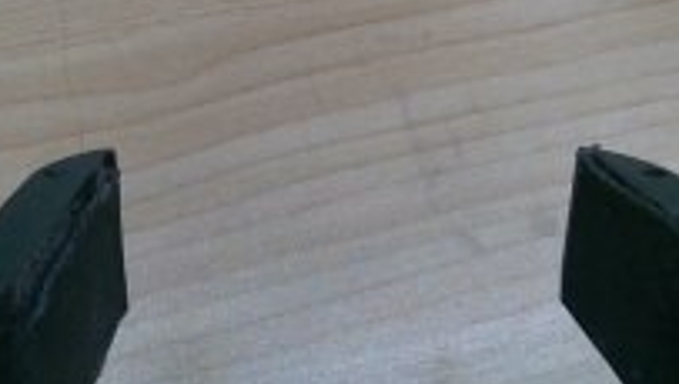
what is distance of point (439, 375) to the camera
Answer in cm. 15.2
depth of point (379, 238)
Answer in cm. 16.5
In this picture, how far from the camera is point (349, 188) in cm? 16.9
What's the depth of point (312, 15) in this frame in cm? 19.2
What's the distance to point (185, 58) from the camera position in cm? 18.3
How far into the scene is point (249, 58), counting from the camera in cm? 18.4
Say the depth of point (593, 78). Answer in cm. 18.8
